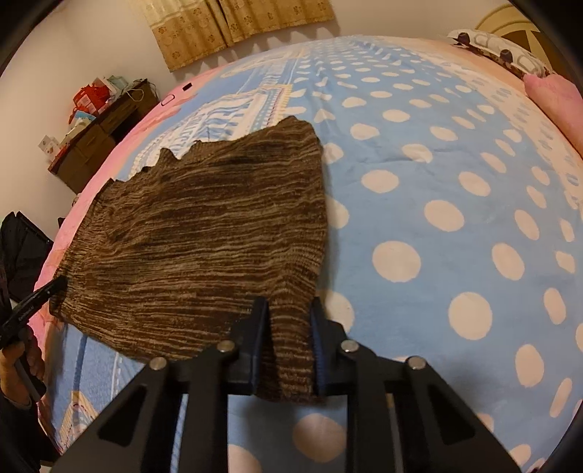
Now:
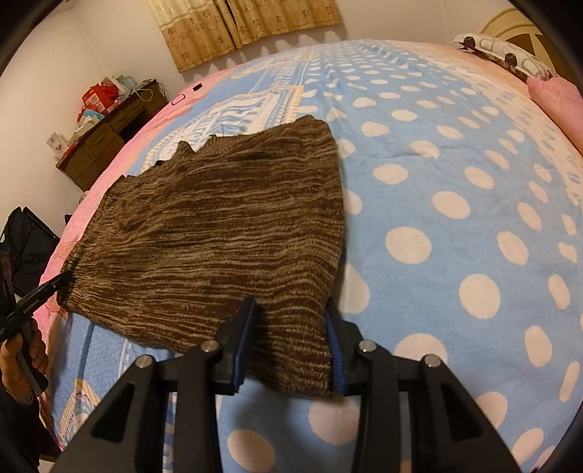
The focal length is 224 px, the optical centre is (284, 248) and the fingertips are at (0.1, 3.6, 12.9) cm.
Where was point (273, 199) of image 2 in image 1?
[257, 206]
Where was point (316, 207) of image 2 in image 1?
[299, 213]
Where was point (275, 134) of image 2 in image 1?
[258, 137]
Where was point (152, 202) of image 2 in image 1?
[135, 211]
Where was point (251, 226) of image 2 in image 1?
[235, 235]
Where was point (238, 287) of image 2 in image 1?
[225, 299]
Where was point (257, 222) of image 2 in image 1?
[241, 231]
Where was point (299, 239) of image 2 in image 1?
[284, 250]
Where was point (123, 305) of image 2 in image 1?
[111, 317]
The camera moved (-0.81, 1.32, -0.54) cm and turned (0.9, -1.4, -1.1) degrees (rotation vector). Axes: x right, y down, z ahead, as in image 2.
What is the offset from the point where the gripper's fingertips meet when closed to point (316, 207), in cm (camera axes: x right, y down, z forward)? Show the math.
Match in image 1: (299, 213)
Lens distortion: small
With the camera's turn undone = (299, 213) rotated by (-0.9, 1.4, 1.1) degrees = (305, 217)
Parallax in x = 305 - 316 = -11 px
Pixels from centre = 305 - 284 = 21 px
Depth = (focal length × move right - pixels from centre × move ahead) / parallax = (224 × (-0.81) - 21 × (-0.54)) / (-11) = (-181.44 - (-11.34)) / (-11) = -170.1 / (-11) = 15.5 cm
Right of the camera = (x - centre x) × depth / focal length = (316 - 284) × 15.5 / 224 = 2.2 cm
Down from the camera = (y - centre y) × depth / focal length = (207 - 248) × 15.5 / 224 = -2.8 cm
Offset = (right, down, depth) - fingertips = (2.2, -2.8, 15.5) - (0.1, 3.6, 12.9) = (2.1, -6.4, 2.6) cm
If I closed now, would that point be between the fingertips? no
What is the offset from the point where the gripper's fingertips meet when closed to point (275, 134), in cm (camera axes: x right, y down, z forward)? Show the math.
Match in image 1: (258, 137)
Lens distortion: too large to triangulate
Depth by eye ≈ 20.4 cm
Right of the camera ≈ -1.0 cm
Down from the camera ≈ -11.5 cm
Offset = (right, down, depth) - fingertips = (-1.0, -11.5, 20.4) - (0.1, 3.6, 12.9) = (-1.1, -15.1, 7.5) cm
If I closed now, would that point be between the fingertips? no
